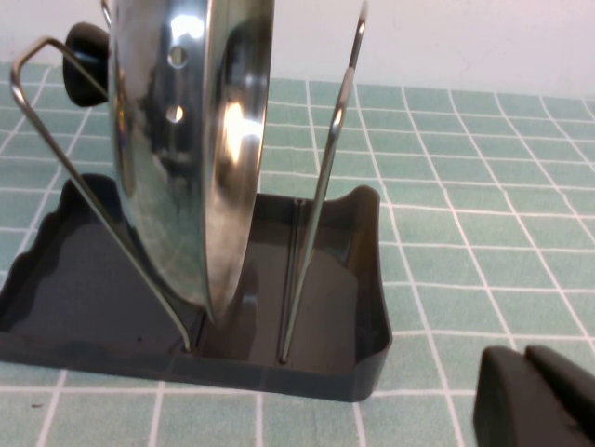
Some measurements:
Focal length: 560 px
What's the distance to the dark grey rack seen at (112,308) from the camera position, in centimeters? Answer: Roughly 33.0cm from the viewpoint.
